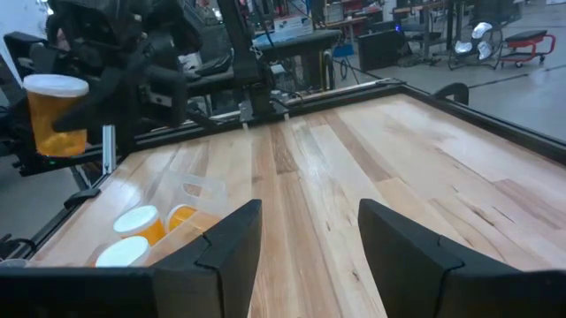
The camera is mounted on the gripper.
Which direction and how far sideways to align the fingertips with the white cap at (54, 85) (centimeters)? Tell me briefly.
20.3 cm to the left, approximately.
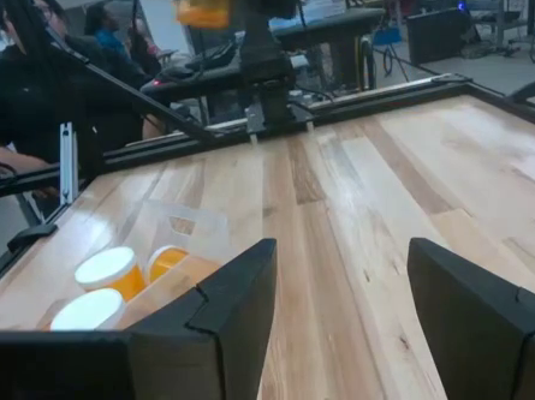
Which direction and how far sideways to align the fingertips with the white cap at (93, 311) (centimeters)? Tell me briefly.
15.0 cm to the left, approximately.
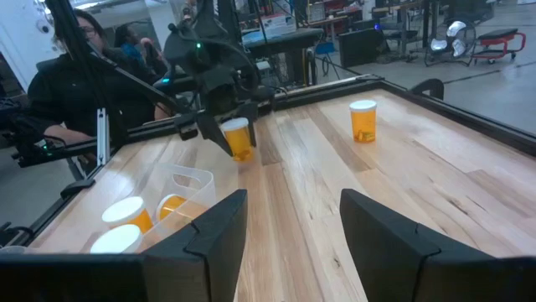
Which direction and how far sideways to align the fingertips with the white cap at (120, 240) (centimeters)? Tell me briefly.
15.0 cm to the left, approximately.
